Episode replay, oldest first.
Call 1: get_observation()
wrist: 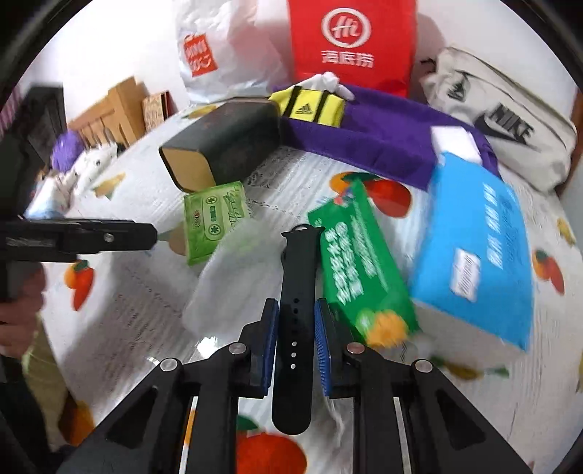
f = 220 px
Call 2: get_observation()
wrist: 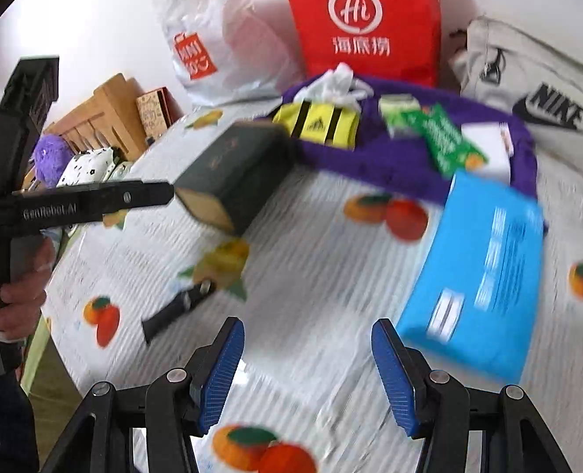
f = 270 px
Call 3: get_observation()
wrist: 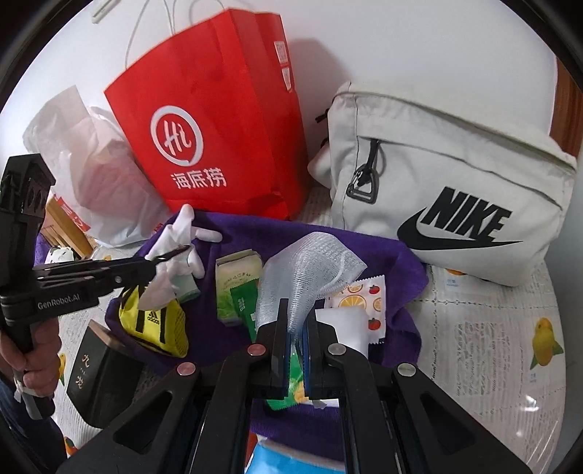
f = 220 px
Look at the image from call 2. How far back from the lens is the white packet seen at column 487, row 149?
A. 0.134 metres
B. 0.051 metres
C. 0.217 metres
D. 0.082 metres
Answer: C
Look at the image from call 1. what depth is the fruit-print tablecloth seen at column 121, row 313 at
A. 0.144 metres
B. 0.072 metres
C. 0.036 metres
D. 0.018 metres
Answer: A
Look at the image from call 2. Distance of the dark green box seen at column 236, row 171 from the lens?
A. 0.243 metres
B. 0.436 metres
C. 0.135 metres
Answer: A
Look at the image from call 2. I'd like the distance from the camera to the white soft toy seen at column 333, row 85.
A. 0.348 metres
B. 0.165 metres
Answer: A
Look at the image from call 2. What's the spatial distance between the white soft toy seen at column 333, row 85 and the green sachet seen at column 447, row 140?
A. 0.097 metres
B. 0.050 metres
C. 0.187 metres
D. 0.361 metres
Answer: C
